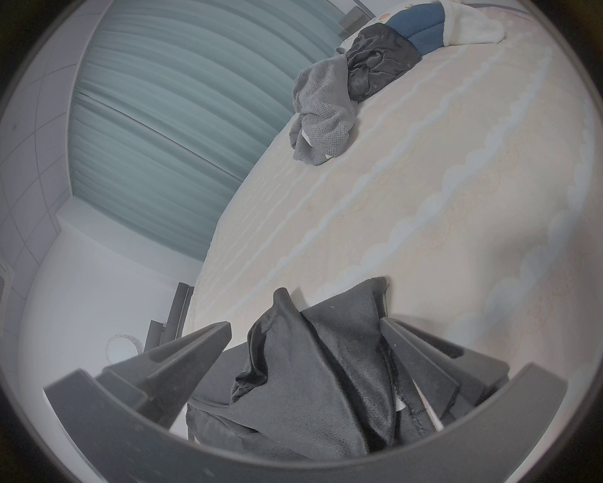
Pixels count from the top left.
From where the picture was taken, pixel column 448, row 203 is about 3 inches away.
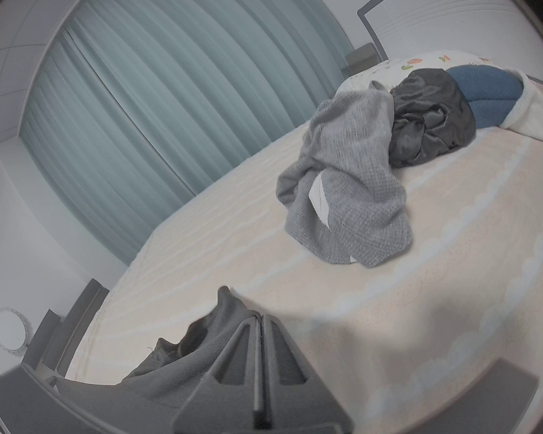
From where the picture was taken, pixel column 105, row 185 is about 50 inches away.
